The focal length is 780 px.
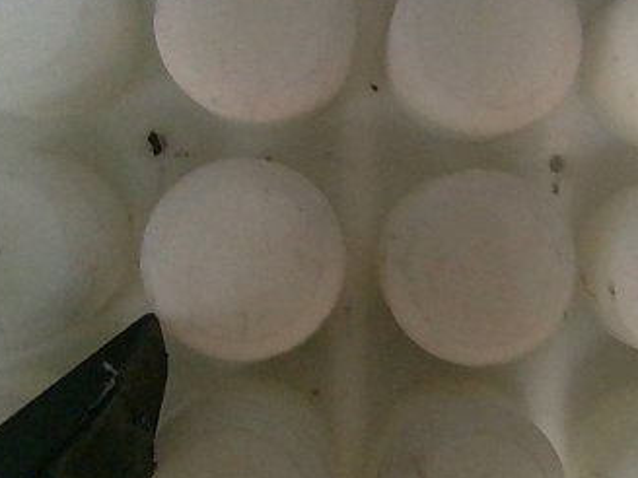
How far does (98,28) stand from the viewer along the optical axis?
103 millimetres

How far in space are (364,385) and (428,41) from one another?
1.97 inches

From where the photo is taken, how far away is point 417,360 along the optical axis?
114 millimetres

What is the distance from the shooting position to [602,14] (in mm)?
106

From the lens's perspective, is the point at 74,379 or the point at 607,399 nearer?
the point at 74,379

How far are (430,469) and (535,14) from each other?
0.060 meters

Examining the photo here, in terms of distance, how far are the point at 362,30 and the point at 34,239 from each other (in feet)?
0.173

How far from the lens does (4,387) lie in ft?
0.358

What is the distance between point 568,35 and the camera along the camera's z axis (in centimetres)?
9.8

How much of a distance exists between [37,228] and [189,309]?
0.023m

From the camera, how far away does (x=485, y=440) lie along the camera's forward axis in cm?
10.1

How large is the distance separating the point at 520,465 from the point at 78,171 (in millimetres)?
70

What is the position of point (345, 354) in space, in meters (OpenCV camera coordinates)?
(0.004, 0.016, 0.114)

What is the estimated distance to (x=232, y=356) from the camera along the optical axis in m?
0.099

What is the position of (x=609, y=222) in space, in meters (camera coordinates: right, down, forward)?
(0.041, -0.002, 0.105)

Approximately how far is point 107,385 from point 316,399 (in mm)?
35

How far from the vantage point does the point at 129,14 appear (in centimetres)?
10.7

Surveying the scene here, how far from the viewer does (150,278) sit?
99 millimetres

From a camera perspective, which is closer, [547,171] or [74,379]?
[74,379]

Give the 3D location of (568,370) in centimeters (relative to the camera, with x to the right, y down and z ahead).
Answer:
(3.7, 1.9, 11.3)
